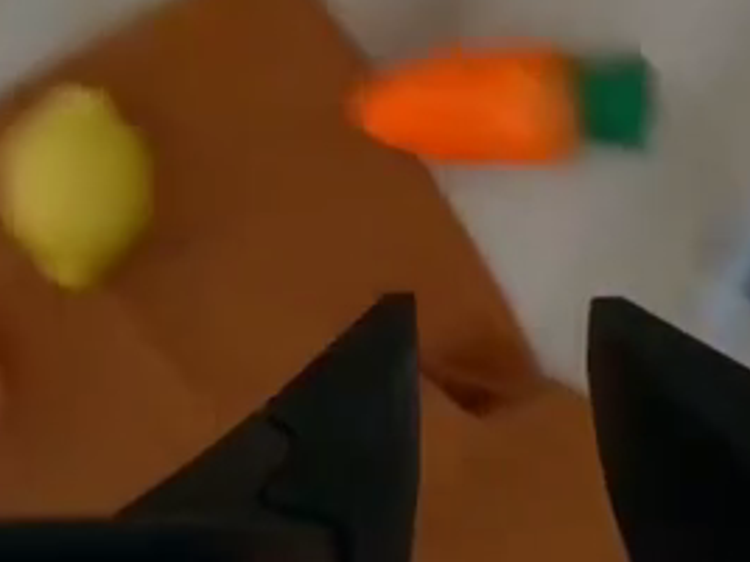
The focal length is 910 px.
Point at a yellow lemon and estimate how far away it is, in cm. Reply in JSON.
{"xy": [71, 157], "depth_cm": 26.6}
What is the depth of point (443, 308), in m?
0.312
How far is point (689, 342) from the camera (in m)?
0.092
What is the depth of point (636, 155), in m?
0.308
